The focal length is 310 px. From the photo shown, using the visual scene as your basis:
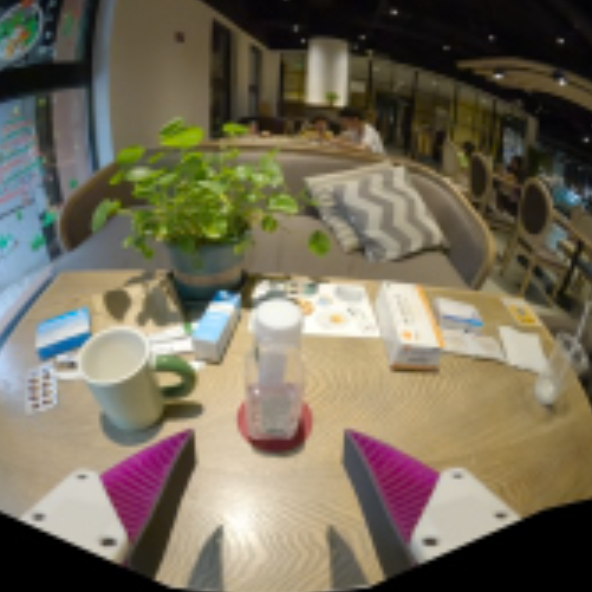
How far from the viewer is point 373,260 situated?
1.171 m

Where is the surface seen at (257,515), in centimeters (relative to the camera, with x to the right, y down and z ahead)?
(-3.4, 21.4, 24.6)

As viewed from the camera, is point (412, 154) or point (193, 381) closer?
point (193, 381)

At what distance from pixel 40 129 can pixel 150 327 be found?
134.2cm

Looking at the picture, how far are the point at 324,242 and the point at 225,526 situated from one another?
0.462m

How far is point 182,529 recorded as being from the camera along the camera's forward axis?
22.0 cm

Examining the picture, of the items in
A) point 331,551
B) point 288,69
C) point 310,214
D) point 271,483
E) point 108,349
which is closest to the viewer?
point 331,551

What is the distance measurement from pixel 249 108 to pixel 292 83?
1.197m

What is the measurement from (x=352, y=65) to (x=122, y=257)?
5.938 m

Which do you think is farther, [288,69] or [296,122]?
[288,69]

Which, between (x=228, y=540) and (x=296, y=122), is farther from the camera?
(x=296, y=122)

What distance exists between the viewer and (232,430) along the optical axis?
32.7 centimetres

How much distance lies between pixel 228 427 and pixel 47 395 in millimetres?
271

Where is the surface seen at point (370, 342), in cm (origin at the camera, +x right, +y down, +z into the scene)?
(11.8, 7.0, 47.4)

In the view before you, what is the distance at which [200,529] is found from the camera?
224mm

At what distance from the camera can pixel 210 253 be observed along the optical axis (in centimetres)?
45.4

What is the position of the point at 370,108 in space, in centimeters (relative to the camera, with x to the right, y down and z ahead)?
(151.8, -367.9, 511.4)

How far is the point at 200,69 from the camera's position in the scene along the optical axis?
2375 mm

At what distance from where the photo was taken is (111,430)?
0.973ft

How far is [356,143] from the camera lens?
2528 mm

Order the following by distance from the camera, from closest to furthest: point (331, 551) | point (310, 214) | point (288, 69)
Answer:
point (331, 551) < point (310, 214) < point (288, 69)

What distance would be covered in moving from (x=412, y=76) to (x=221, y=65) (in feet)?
12.326

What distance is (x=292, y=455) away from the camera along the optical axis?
309 mm
